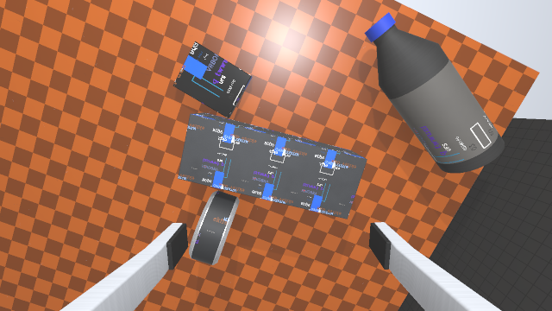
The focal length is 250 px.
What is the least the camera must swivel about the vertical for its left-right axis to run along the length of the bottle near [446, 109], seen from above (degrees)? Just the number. 49
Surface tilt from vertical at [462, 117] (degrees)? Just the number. 88
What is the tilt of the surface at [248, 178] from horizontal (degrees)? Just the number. 0
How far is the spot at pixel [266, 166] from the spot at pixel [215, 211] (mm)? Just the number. 76
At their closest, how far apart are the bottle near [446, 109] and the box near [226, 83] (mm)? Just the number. 138
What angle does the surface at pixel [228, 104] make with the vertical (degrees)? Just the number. 89
